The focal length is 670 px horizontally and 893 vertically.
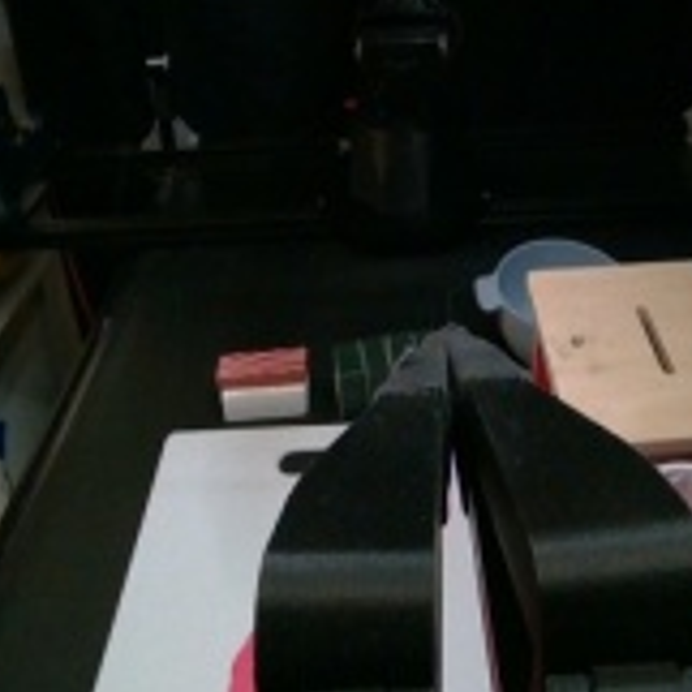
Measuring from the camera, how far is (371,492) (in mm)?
85

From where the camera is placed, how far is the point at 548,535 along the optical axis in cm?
7.5

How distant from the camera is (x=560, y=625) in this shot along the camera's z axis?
0.071 meters

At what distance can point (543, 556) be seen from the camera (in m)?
0.074

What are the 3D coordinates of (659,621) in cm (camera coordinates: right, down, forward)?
(3.3, 2.2, 7.0)

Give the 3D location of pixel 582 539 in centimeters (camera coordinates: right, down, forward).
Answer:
(2.6, 1.6, 7.3)

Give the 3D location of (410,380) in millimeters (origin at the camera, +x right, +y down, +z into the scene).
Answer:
(11, 4, 111)

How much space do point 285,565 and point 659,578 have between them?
40mm

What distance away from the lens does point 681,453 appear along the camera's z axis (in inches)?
14.34

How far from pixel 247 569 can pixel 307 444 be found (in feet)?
0.310

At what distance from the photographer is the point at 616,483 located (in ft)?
0.265

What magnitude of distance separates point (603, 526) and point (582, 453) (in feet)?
0.047

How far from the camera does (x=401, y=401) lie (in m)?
0.105

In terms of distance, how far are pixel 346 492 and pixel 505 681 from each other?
0.134 ft

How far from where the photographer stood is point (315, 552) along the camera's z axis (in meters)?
0.077

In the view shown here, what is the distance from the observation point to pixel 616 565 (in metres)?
0.071
